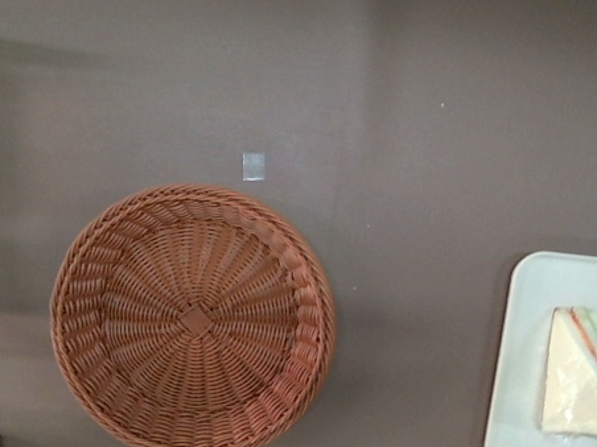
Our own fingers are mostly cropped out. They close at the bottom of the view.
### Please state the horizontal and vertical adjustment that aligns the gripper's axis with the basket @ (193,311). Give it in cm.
left by 8.7 centimeters and down by 5.9 centimeters

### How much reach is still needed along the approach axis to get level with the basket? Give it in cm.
40.5 centimeters

